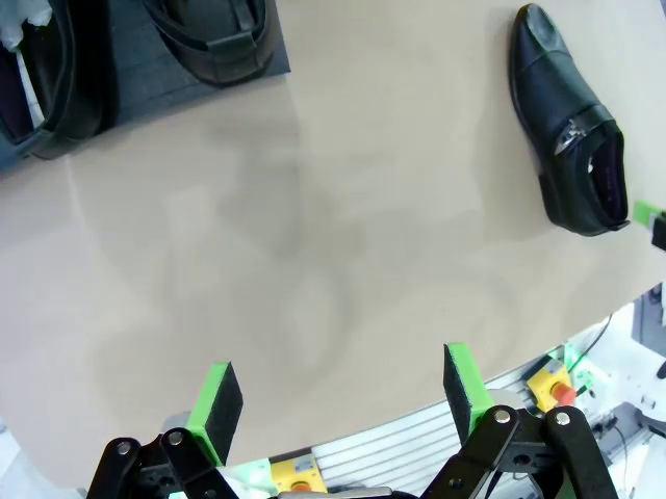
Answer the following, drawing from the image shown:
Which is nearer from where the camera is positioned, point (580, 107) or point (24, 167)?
point (24, 167)

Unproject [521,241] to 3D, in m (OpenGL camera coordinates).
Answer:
(0.219, 0.017, -0.411)

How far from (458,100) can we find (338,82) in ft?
0.42

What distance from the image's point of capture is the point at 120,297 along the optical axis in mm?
330

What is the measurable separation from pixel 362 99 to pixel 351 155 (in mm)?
56

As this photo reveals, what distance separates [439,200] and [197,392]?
1.068ft

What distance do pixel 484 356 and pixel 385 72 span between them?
346 mm

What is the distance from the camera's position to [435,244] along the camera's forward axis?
0.39m

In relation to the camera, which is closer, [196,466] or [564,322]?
[196,466]

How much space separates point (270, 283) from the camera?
35.9cm

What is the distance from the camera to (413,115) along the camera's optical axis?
352 millimetres

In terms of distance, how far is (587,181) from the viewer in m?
0.33

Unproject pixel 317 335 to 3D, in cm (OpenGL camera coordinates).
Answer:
(-1.9, -8.1, -38.1)

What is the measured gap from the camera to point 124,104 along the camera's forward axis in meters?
0.24

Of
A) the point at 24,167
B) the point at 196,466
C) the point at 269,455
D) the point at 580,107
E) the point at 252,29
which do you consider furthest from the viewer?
the point at 269,455

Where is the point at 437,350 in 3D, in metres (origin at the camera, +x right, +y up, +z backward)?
(0.117, -0.110, -0.417)

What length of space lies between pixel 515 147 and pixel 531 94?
6.5 centimetres

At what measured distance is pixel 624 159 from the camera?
0.43 metres

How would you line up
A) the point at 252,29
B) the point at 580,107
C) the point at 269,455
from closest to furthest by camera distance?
the point at 252,29
the point at 580,107
the point at 269,455

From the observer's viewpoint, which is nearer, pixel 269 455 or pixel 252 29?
pixel 252 29

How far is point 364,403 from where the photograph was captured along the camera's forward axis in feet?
1.35

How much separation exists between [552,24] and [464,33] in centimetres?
11.3

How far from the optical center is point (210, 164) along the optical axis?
323 millimetres
